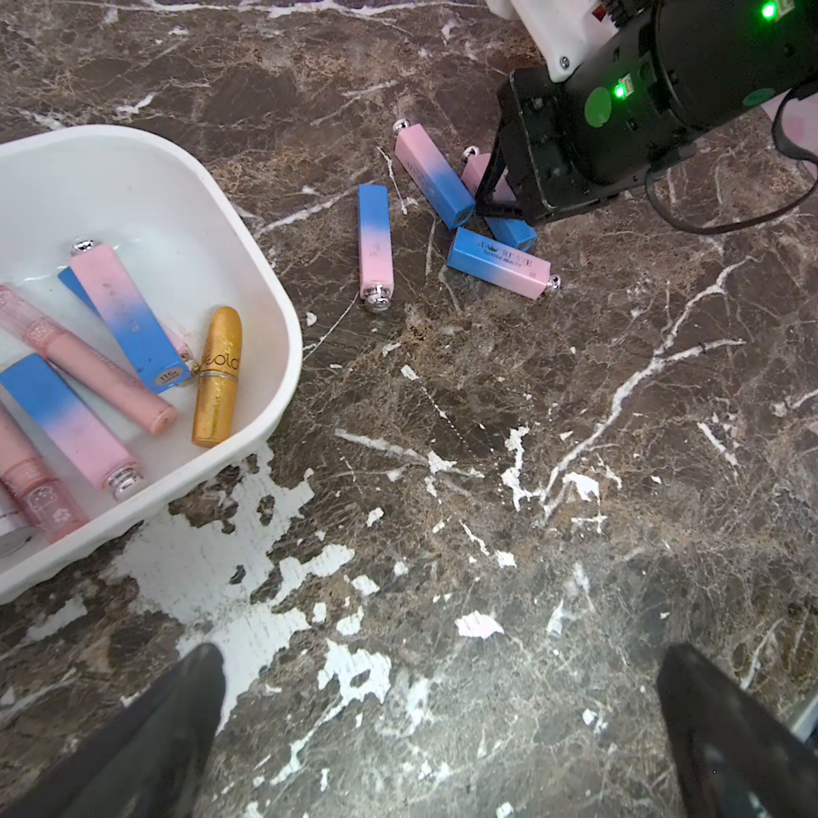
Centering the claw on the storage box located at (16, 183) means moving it 199 millimeters left and 78 millimeters up.
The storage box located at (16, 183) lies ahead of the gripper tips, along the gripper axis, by 171 millimeters.
